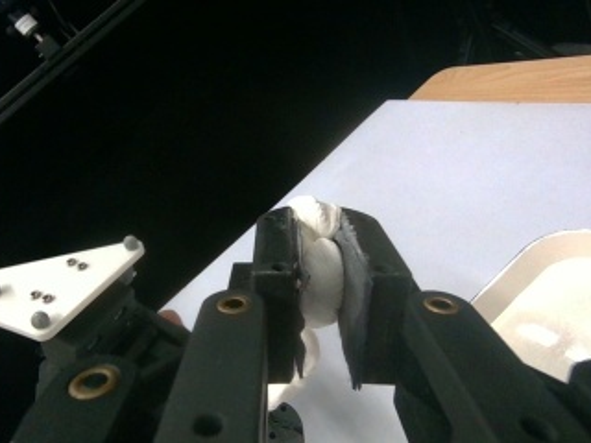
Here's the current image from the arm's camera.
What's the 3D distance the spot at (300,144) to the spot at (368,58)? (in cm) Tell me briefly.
As the crow flies, the spot at (300,144) to the spot at (368,58) is 31.3 centimeters.
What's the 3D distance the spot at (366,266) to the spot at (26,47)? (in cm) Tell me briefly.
As the crow flies, the spot at (366,266) to the spot at (26,47) is 108.9 centimeters.
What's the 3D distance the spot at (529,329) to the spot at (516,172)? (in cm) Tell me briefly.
As the crow flies, the spot at (529,329) to the spot at (516,172) is 14.5 centimeters.
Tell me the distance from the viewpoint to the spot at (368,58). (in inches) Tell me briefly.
Measured from the camera, the spot at (368,58) is 44.7 inches away.
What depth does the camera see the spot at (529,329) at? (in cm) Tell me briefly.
The spot at (529,329) sits 23.4 centimeters from the camera.
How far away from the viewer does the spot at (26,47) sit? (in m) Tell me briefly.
The spot at (26,47) is at a depth of 0.874 meters.
